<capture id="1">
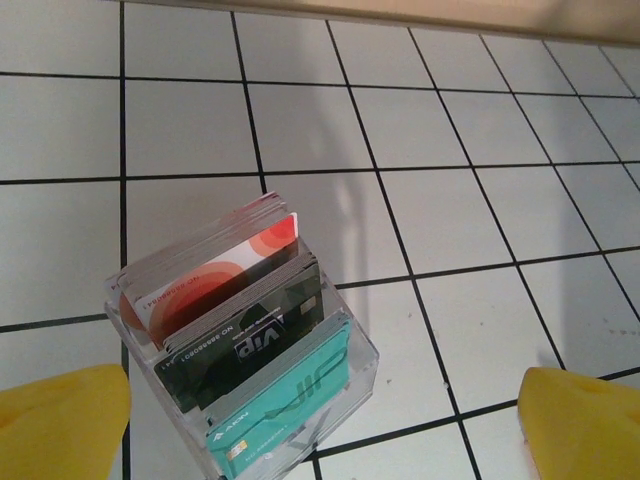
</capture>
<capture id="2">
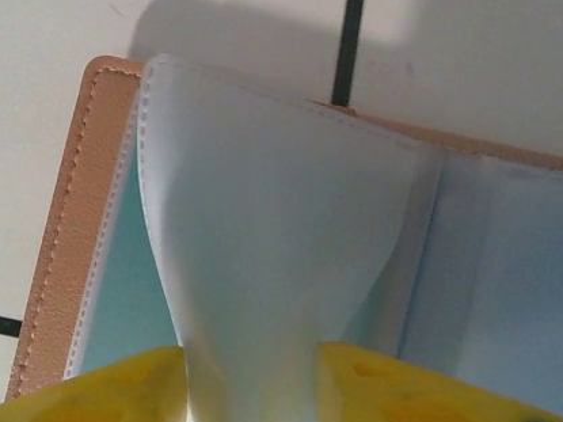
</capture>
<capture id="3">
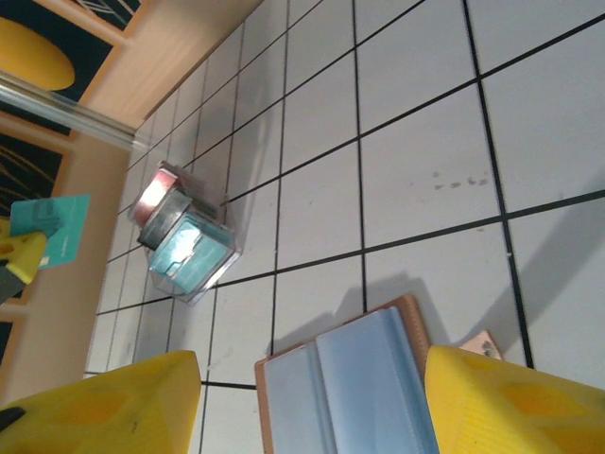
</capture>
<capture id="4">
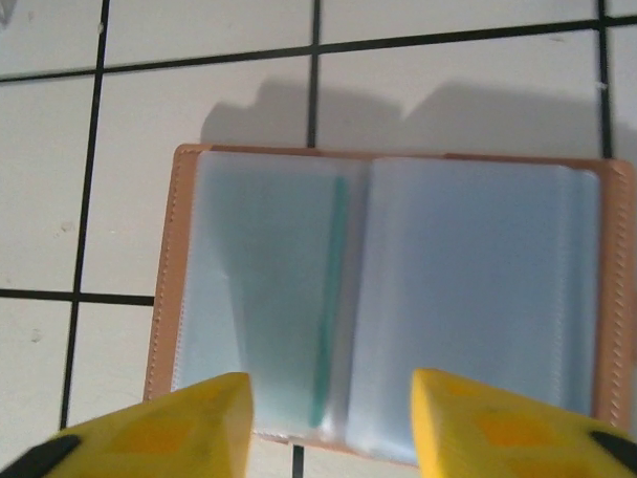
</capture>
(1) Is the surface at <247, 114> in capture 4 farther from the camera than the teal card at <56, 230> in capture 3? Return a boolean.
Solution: False
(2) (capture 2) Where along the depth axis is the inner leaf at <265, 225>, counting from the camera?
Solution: 11.1 centimetres.
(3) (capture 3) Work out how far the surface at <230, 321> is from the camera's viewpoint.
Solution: 37.9 centimetres.
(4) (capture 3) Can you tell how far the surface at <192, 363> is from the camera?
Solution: 8.9 centimetres.
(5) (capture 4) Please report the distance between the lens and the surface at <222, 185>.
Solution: 15.2 centimetres.
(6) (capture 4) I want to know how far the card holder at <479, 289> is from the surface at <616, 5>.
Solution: 10.7 centimetres.
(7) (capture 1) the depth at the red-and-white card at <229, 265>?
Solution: 19.1 centimetres.
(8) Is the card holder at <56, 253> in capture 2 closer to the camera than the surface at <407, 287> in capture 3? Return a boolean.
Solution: True
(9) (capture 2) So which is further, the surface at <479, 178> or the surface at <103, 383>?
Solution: The surface at <479, 178>.
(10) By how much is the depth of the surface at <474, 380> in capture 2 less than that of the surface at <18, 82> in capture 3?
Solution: 62.6 centimetres.
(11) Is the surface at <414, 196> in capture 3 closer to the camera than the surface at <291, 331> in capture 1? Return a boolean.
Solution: False
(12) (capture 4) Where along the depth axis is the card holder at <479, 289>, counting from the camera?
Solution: 13.0 centimetres.
